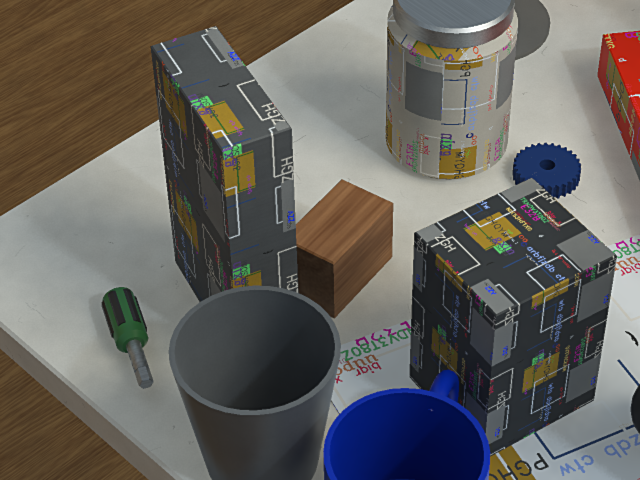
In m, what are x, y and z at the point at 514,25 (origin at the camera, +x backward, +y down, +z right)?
(-0.978, -0.131, 0.119)

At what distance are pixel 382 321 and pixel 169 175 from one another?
15.2cm

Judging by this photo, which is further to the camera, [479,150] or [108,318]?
[479,150]

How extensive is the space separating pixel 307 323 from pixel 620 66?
33.3cm

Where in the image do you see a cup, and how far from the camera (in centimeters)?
[257, 371], 87.4 centimeters

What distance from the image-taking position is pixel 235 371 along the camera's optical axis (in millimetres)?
870

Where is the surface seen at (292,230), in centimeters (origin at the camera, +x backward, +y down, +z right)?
(-86.6, -0.5, -1.5)

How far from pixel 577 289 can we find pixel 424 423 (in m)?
0.104

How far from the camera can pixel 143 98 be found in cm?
250.6

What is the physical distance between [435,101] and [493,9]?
67 millimetres

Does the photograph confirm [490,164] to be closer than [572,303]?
No

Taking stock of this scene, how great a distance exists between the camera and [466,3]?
3.165ft

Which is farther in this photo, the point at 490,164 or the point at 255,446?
the point at 490,164

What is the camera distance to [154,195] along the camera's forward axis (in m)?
1.028

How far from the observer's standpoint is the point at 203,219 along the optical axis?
885mm

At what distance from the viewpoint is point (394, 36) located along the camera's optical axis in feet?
3.199

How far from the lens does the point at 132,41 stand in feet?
8.563

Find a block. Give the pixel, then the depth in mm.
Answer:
(342,245), 925 mm

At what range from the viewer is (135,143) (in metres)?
1.064
